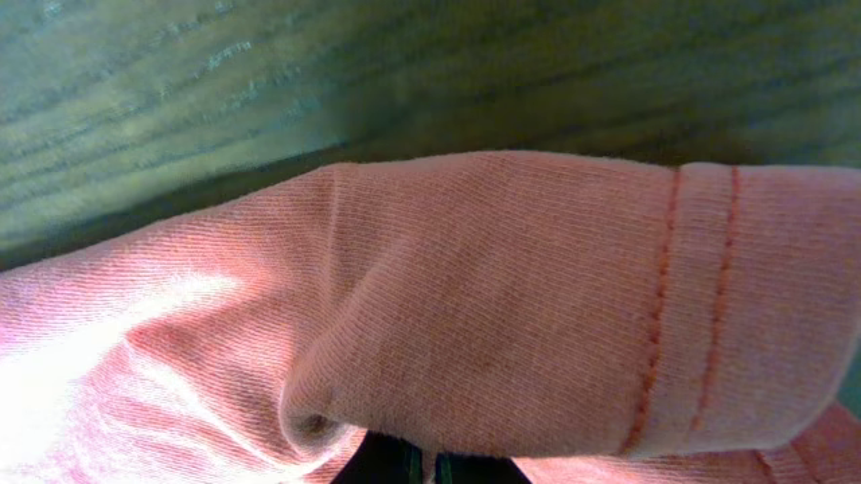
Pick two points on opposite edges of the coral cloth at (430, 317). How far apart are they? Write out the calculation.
Physical span ~ 4.7 cm
Edges: (430, 157), (430, 450)
Span in pixels = 450 - 157 = 293 px
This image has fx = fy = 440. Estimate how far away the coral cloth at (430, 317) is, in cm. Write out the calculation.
Depth = focal length * physical span / span in pixels = 440 * 4.7 / 293 = 7.1 cm
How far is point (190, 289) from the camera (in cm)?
8.9
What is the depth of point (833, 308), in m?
0.063
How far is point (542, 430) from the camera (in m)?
0.067
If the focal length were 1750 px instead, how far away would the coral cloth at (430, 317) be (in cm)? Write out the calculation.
Depth = focal length * physical span / span in pixels = 1750 * 4.7 / 293 = 28.1 cm
